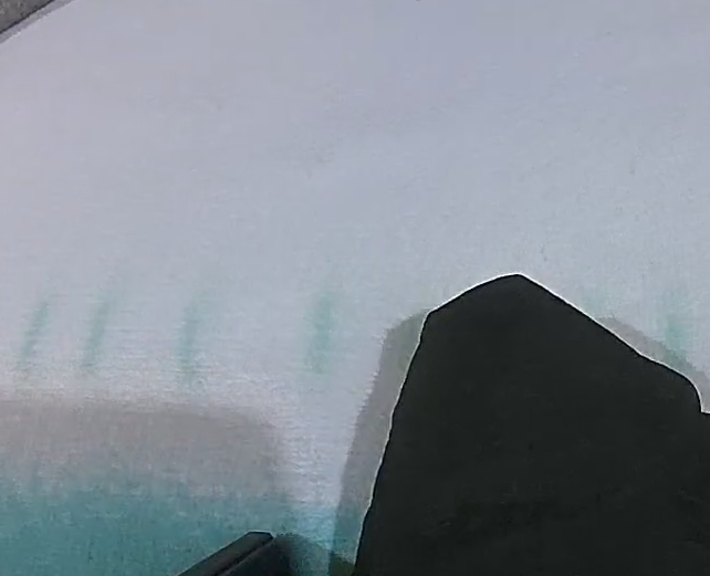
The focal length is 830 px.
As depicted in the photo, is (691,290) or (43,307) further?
(43,307)

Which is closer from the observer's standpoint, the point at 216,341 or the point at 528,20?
the point at 216,341

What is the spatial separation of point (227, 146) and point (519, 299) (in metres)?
0.100

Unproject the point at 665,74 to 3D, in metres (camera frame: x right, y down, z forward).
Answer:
(0.084, -0.062, 0.214)

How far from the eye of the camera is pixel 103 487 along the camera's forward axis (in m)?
0.160

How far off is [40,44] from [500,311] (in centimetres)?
20.4

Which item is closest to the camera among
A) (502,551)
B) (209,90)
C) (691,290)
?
(502,551)

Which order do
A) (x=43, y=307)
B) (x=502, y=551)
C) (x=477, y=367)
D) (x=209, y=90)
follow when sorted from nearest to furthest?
(x=502, y=551) → (x=477, y=367) → (x=43, y=307) → (x=209, y=90)

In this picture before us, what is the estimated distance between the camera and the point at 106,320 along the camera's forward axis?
18.7 cm

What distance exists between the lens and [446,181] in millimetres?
198

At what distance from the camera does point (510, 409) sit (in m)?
0.141

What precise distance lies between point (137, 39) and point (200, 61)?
31 mm

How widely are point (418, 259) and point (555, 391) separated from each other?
5.4cm

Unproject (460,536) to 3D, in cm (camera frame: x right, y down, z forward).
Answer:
(1.6, 4.0, 12.9)

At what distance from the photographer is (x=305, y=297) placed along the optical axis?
0.599 feet

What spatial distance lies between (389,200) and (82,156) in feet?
0.307

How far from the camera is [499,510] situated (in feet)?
0.428

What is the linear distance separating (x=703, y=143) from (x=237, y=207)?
0.391 feet

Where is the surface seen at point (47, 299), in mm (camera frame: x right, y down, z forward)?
(-77, 1, 194)

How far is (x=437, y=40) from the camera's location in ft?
0.769

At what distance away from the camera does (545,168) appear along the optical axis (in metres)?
0.197

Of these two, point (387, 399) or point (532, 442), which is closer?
point (532, 442)

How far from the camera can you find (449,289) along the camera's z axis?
17.8cm
